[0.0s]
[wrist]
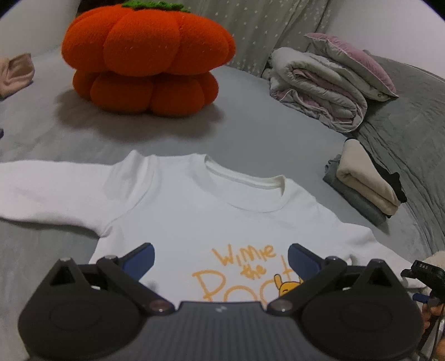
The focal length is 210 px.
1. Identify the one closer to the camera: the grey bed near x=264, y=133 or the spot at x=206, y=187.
the spot at x=206, y=187
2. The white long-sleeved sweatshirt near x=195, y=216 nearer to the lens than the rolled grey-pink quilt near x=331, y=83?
yes
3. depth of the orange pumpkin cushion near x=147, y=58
about 25.3 cm
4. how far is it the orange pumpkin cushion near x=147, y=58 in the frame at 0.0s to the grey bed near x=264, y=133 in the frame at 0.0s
about 34.6 cm
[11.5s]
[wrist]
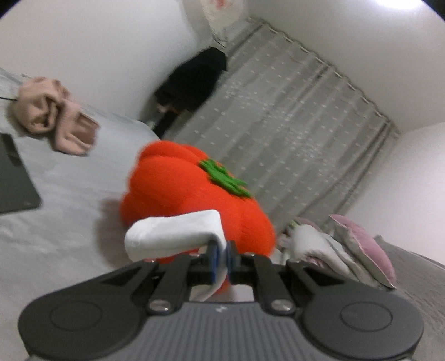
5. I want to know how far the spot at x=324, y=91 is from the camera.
about 206.4 cm
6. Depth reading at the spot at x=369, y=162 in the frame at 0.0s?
about 41.0 cm
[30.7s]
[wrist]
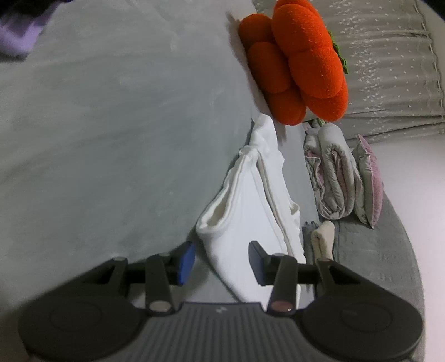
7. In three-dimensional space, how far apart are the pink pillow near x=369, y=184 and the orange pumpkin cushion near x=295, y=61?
about 98.2 cm
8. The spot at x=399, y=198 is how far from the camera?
about 127.7 cm
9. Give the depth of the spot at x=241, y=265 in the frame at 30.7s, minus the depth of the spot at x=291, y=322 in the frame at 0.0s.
15.7 cm
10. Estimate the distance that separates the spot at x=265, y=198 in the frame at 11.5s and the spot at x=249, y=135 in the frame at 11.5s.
about 71.1 cm
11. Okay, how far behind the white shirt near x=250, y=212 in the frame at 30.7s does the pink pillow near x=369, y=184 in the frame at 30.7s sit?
about 74.7 cm
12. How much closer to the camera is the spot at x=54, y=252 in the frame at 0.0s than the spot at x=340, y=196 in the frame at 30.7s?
94.2 cm
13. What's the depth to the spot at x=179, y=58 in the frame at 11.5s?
about 197.7 cm
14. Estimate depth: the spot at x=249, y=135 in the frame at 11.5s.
about 225.2 cm
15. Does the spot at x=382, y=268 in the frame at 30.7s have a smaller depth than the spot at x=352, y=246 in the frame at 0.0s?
no
